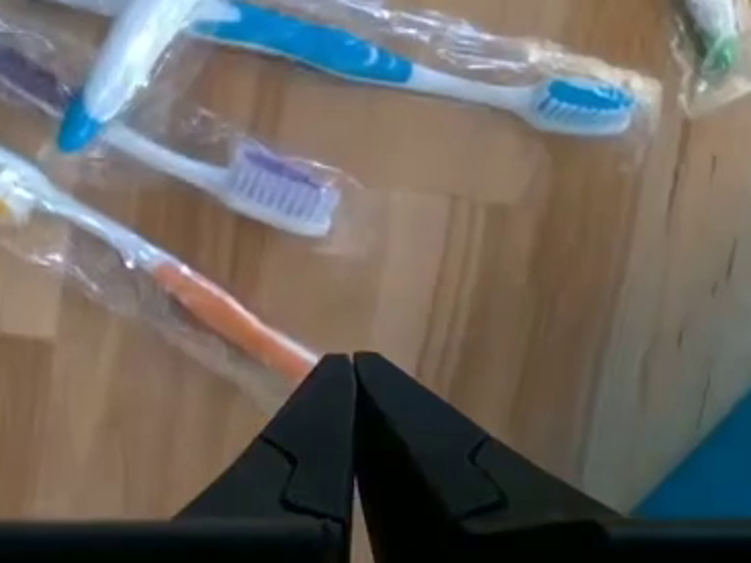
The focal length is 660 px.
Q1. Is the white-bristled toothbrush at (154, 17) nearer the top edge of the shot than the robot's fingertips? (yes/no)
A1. Yes.

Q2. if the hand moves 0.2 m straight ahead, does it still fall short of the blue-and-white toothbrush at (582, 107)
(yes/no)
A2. No.

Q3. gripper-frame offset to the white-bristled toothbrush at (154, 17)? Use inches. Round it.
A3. 2 in left, then 2 in up, then 3 in forward.

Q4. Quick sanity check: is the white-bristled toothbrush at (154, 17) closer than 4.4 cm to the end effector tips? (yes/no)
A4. No.

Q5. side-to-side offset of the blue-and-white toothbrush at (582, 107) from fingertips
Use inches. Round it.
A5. 3 in right.

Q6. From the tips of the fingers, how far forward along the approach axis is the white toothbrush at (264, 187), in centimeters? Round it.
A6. 8 cm.

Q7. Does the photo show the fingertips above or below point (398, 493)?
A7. Above.

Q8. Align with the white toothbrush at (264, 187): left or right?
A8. Left.

